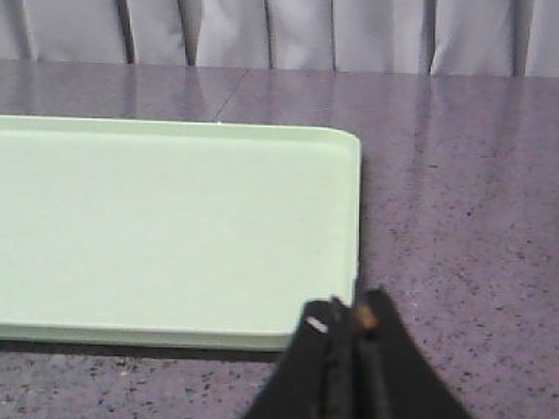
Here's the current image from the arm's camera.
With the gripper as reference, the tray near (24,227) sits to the left.
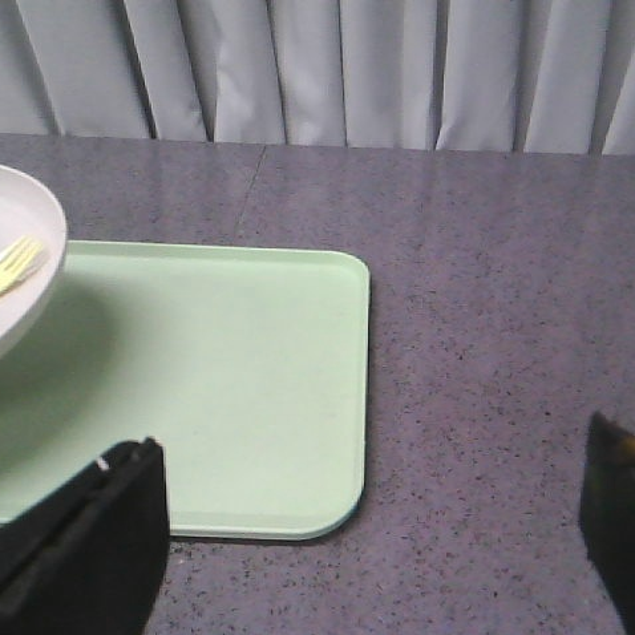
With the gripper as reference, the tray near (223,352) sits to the left.
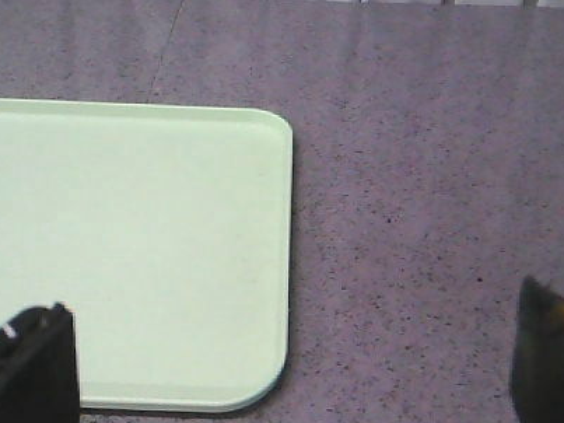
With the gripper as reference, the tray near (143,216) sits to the left.
